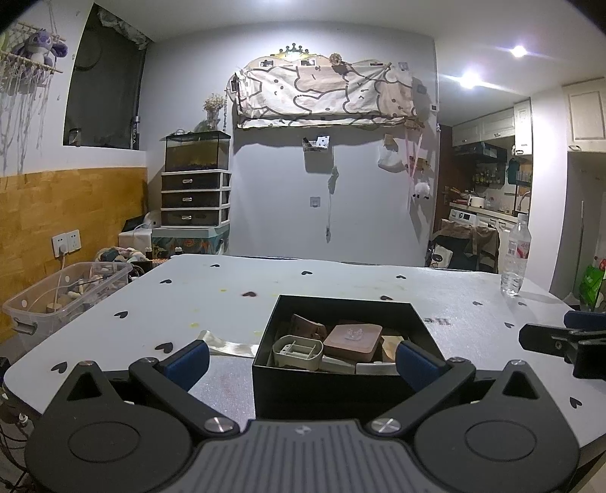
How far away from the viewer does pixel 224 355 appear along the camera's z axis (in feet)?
1.198

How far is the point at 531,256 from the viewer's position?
165.7cm

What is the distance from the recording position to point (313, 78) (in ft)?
4.006

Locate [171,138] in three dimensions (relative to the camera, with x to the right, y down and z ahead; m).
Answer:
(-0.667, -0.703, 1.206)

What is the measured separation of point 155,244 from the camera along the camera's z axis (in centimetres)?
125.2

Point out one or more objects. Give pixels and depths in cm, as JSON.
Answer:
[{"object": "black box", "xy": [288, 387], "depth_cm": 24.6}, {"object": "white heart-print worktop", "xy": [341, 281], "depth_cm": 67.8}, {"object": "pink flat case", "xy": [353, 340], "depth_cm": 34.9}]

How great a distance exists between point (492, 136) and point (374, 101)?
6.272ft

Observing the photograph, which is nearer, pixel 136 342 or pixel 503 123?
pixel 136 342

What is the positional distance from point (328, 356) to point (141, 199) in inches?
60.69

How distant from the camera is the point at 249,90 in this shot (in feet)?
4.084

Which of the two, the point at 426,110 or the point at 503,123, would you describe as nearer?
the point at 426,110

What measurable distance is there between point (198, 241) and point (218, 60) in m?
1.073

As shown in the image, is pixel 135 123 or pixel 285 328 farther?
pixel 135 123

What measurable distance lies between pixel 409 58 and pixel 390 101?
35.4 centimetres

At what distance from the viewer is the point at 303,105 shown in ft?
4.140

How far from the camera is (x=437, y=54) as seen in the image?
1.265m

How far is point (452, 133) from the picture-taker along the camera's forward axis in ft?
9.955

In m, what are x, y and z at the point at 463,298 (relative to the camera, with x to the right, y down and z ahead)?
(0.385, 0.051, 0.595)
